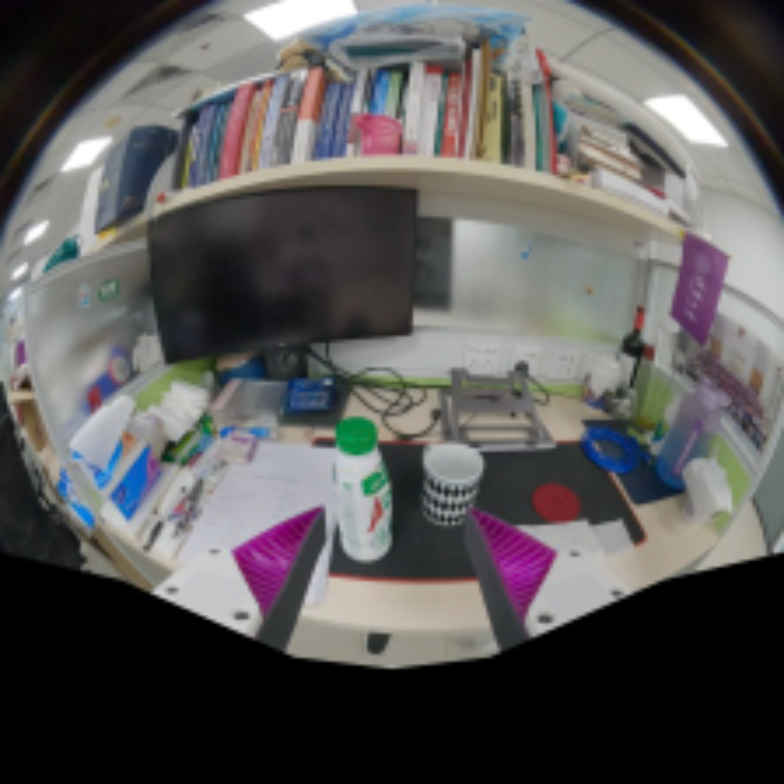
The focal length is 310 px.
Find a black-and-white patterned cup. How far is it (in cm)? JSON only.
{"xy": [453, 484], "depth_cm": 36.6}
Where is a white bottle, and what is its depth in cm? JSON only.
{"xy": [362, 495], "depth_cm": 28.9}
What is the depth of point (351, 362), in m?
0.76
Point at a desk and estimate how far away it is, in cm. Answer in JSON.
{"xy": [393, 603], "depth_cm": 30.1}
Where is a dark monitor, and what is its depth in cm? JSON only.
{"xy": [281, 271], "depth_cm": 53.8}
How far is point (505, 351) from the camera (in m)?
0.71
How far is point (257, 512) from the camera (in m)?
0.41
